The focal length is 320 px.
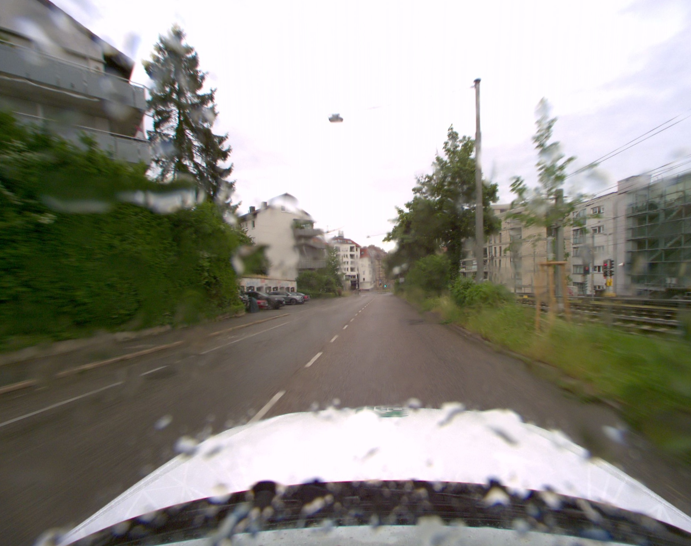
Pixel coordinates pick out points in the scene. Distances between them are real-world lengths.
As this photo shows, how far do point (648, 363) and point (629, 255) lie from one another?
1729 inches

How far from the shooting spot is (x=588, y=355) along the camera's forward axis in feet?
14.6

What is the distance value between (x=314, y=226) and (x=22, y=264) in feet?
168

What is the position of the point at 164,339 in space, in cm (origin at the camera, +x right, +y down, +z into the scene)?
(-601, 224, 1133)

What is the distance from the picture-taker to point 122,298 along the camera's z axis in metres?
10.9

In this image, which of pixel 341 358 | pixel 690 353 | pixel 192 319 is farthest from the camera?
pixel 192 319

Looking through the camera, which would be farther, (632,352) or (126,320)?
(126,320)

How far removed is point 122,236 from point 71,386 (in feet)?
20.7

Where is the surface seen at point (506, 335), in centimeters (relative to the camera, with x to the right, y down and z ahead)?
(387, 147, 716)

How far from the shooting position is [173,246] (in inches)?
545

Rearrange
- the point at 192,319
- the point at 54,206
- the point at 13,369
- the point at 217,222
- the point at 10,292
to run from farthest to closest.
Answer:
the point at 217,222 → the point at 192,319 → the point at 54,206 → the point at 10,292 → the point at 13,369

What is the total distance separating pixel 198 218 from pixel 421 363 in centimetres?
1304

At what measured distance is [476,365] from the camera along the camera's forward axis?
5810 millimetres

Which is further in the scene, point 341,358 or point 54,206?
point 54,206

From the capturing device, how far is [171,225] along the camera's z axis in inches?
562

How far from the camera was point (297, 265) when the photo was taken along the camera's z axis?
55.8 meters

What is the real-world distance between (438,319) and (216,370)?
31.6 feet

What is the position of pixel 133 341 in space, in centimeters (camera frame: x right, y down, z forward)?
(-688, 225, 1111)

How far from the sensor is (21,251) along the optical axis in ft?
27.3

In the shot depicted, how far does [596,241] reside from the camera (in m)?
41.3

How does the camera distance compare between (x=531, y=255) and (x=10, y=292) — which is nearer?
(x=10, y=292)

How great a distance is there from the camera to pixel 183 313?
556 inches

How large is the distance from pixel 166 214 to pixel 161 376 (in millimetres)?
9118
